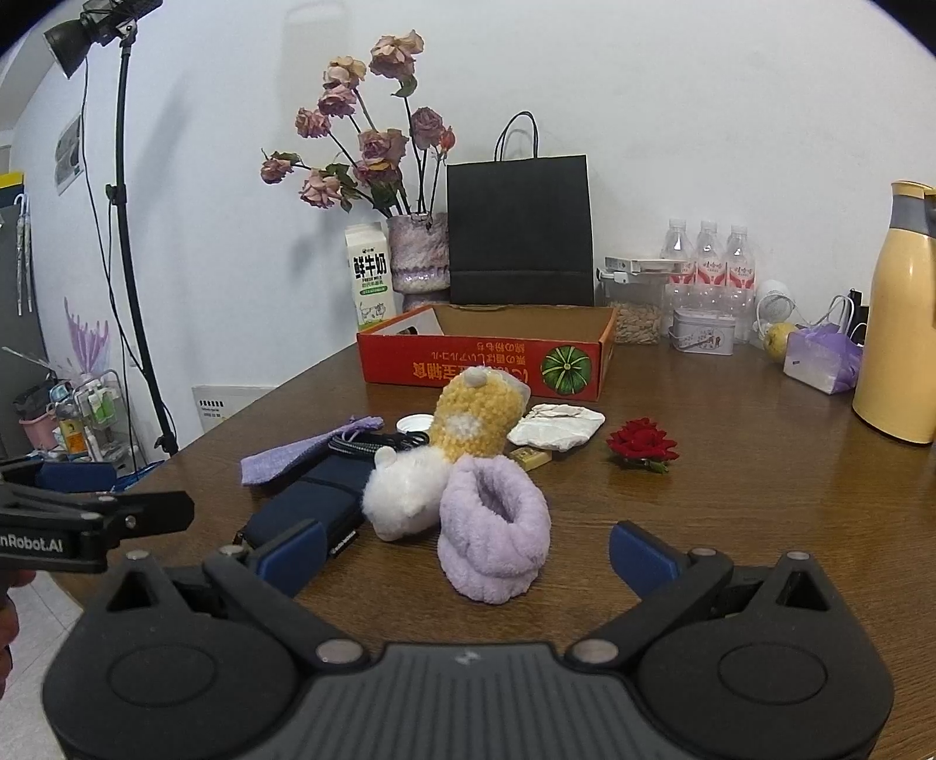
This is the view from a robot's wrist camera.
Looking at the gripper camera image, is the yellow plush seen at (479, 407) wider than 7 centimeters?
[A] No [B] Yes
Answer: [A] No
Left or right: which way does the white cloth seen at (550, 425) travel to reach the white plush seen at (404, 486) in this shot?
[A] left [B] right
Answer: [A] left
With the camera as the reference point, is the white cloth seen at (550, 425) closer or farther than the white plush seen at (404, 486)?
[A] closer [B] farther
Answer: [B] farther
Camera directions only: what left/right, up/down and forward/back move takes the white cloth seen at (550, 425) to the yellow plush seen at (479, 407)?
[A] left 7 centimeters, up 1 centimeter, back 11 centimeters [B] right 7 centimeters, up 1 centimeter, back 11 centimeters
Answer: [A] left 7 centimeters, up 1 centimeter, back 11 centimeters
